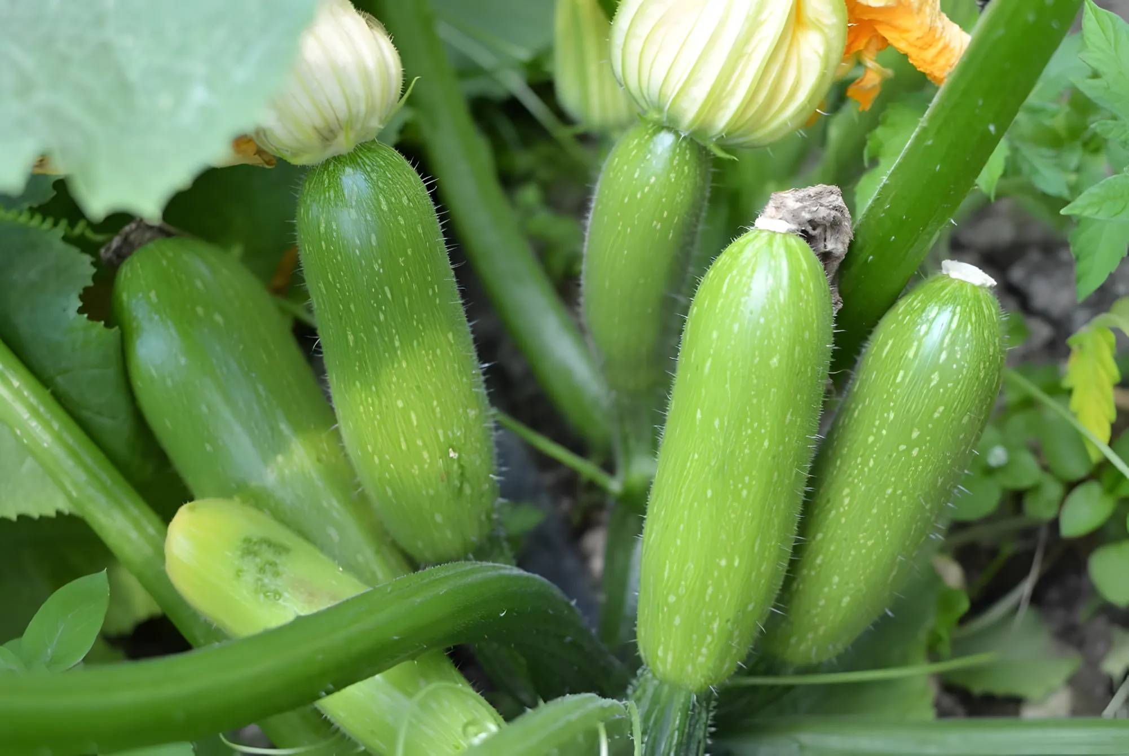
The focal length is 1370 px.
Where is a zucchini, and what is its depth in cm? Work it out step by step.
Position in the image: (733, 456)
Edges: (686, 686), (780, 235)
Apparent span = sqrt((780 - 686)^2 + (686 - 235)^2) = 461 px
Physical span ≈ 15.4 cm
Depth = focal length * physical span / apparent span = 1370 * 15.4 / 461 = 45.8 cm
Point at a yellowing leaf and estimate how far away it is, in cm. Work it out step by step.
Position in the image: (1093, 381)
Edges: (1089, 325), (1095, 460)
Apparent span = sqrt((1095 - 1089)^2 + (460 - 325)^2) = 135 px
Physical span ≈ 5.2 cm
Depth = focal length * physical span / apparent span = 1370 * 5.2 / 135 = 52.8 cm
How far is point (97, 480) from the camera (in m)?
0.51
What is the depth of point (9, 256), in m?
0.52
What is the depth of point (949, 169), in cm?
45.6
